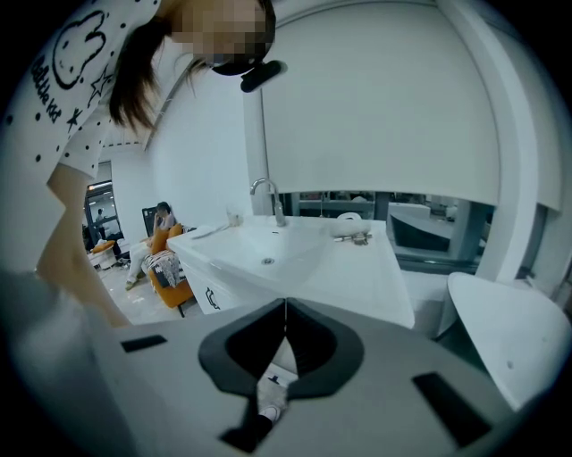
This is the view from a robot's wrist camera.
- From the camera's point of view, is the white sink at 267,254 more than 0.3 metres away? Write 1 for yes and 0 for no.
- 1
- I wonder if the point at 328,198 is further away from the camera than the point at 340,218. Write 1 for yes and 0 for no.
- 1
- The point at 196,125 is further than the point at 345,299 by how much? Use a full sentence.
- Relative to the camera, the point at 196,125 is deeper than the point at 345,299 by 0.733 metres.
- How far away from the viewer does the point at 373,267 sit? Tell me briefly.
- The point at 373,267 is at a depth of 0.305 metres.
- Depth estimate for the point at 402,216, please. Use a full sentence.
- The camera sees the point at 402,216 at a depth of 1.194 metres.
